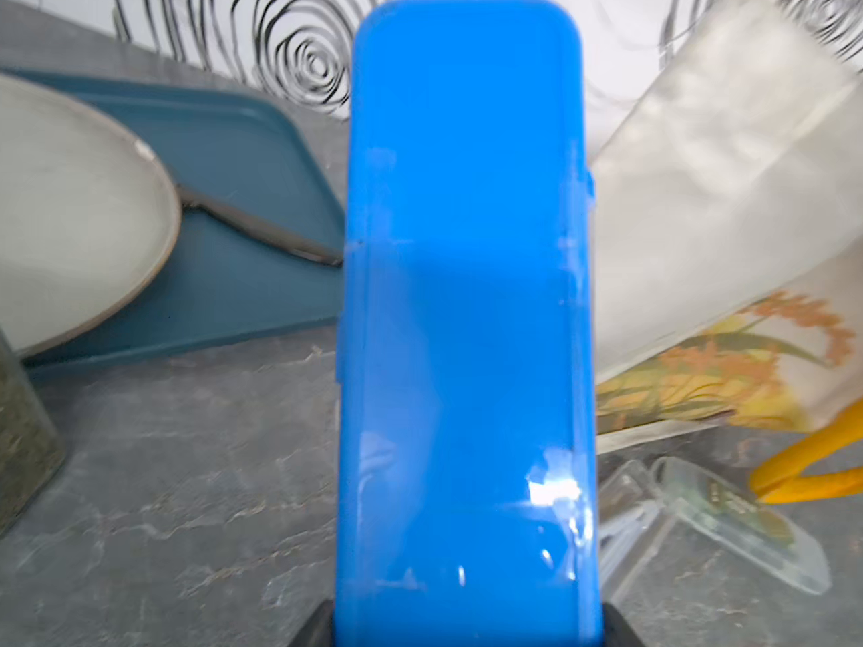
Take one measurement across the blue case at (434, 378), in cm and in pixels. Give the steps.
Physical size ≈ 4.8 cm
Edge pixels: (340, 378), (592, 378)
Size in the image = 592 - 340 = 252 px
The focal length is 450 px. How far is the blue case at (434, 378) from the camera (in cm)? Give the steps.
Depth = focal length · physical size / size in the image = 450 · 4.8 / 252 = 8.6 cm
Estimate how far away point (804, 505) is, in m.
0.38
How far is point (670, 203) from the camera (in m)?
0.24
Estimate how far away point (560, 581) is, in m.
0.08
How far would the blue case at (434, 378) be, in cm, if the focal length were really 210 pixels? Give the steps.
Depth = focal length · physical size / size in the image = 210 · 4.8 / 252 = 4.0 cm
